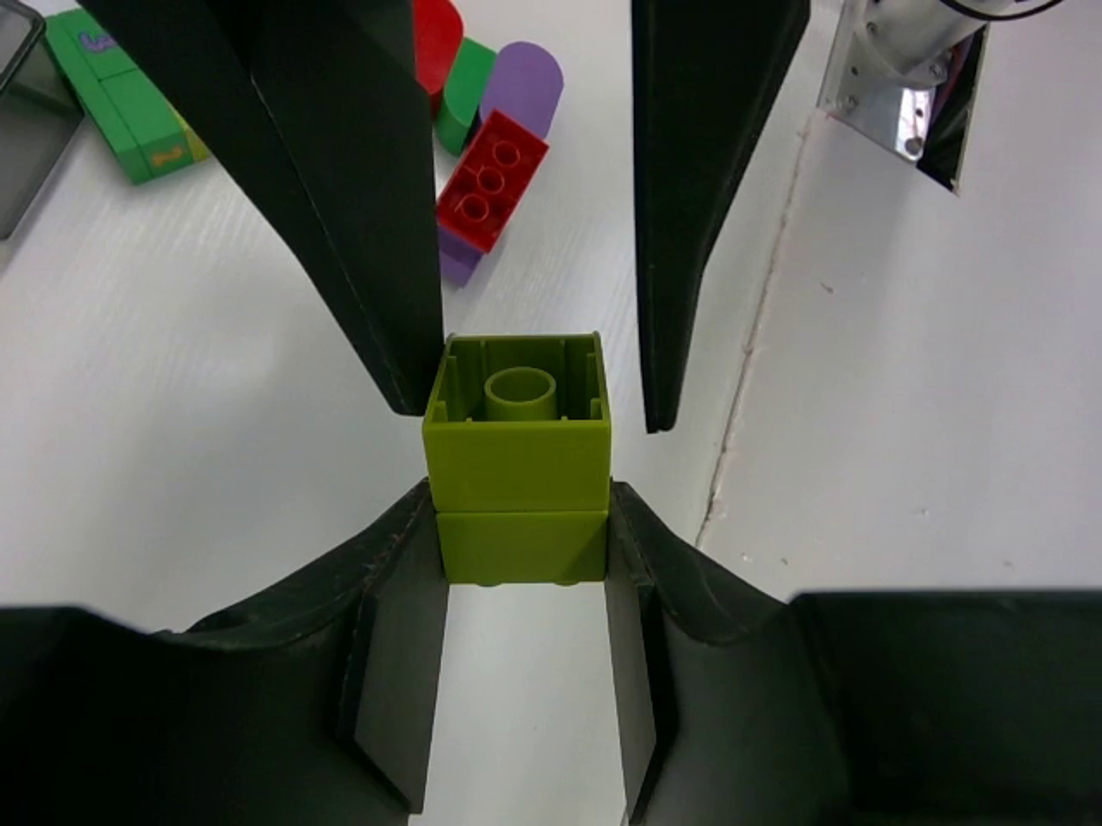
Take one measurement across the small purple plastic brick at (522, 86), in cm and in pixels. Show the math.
Physical size ≈ 3.8 cm
Edges: (490, 76), (559, 99)
Size in the image = √((559 - 490)² + (99 - 76)²) = 73 px
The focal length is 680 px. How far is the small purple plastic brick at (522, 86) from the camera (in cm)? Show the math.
Depth = focal length × physical size / size in the image = 680 × 3.8 / 73 = 35.4 cm
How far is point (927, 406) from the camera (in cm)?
45.0
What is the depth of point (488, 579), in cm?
13.4
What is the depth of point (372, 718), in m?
0.083
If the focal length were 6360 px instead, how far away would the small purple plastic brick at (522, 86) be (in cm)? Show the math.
Depth = focal length × physical size / size in the image = 6360 × 3.8 / 73 = 331.1 cm
